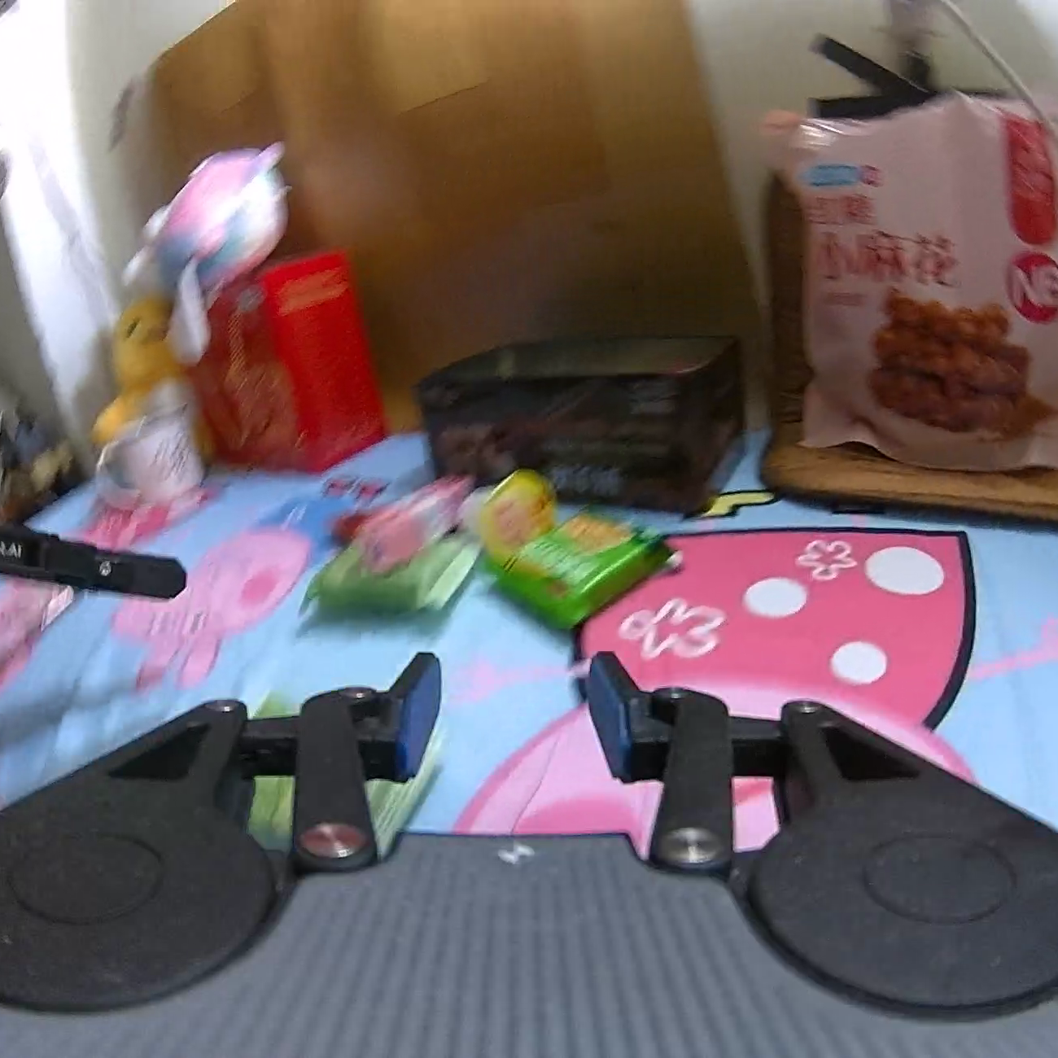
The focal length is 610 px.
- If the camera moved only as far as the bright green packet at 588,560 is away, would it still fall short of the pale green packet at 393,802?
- No
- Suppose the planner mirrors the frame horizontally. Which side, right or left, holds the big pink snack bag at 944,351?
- Left
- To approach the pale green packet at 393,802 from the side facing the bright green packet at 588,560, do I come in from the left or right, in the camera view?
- Right
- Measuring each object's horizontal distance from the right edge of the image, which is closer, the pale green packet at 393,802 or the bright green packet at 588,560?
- The bright green packet
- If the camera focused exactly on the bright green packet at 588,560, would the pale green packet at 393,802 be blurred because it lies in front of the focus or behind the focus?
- In front of the focus
